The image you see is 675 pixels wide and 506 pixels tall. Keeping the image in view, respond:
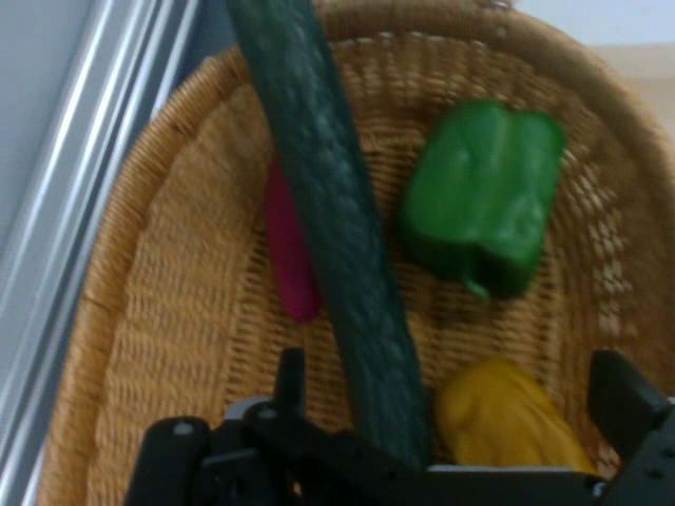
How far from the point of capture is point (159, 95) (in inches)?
19.06

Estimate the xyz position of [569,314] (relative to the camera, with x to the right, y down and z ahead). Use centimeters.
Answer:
(10.6, 2.9, 29.5)

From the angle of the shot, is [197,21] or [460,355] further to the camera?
[197,21]

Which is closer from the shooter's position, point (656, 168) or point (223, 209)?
point (656, 168)

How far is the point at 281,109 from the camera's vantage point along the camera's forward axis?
10.52 inches

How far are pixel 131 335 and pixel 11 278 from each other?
0.18 metres

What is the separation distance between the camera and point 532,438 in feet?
0.82

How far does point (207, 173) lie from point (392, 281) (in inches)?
4.86

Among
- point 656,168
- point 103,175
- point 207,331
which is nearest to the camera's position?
point 656,168

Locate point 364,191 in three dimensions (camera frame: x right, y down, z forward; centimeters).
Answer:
(1.1, -2.6, 27.0)

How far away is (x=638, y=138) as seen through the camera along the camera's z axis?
10.44 inches

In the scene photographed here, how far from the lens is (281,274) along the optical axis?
0.32 meters

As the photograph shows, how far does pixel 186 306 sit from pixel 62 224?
173 mm

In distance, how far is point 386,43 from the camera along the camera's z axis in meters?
0.31

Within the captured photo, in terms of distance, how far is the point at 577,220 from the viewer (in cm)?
29.8

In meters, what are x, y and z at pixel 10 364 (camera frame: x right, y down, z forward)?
(-0.222, 0.076, 0.437)

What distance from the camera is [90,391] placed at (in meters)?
0.30

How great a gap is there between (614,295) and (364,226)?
11.5 cm

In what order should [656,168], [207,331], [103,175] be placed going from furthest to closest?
1. [103,175]
2. [207,331]
3. [656,168]

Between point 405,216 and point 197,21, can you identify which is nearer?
point 405,216

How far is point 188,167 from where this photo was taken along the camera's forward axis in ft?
1.07

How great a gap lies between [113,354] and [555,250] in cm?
21.6

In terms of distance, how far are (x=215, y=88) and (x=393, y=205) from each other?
0.349 ft
